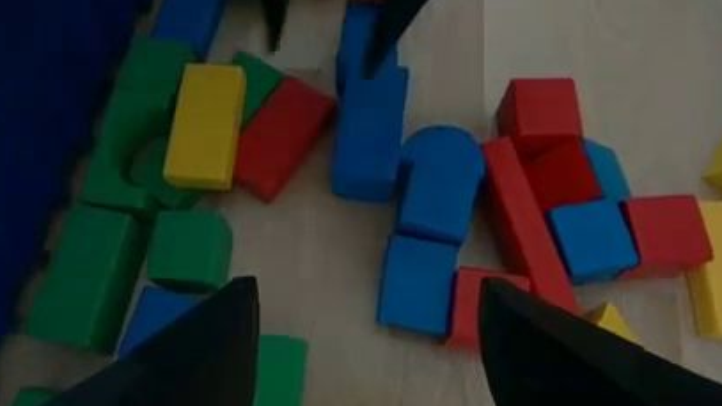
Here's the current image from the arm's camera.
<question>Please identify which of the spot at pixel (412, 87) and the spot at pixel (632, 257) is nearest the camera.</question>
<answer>spot at pixel (632, 257)</answer>
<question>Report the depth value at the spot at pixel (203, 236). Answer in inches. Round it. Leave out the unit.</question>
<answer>10</answer>
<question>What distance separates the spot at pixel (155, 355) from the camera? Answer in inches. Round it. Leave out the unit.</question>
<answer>3</answer>
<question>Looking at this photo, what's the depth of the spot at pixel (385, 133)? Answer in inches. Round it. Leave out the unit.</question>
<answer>10</answer>
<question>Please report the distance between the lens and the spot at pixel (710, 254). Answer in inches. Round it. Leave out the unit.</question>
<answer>10</answer>
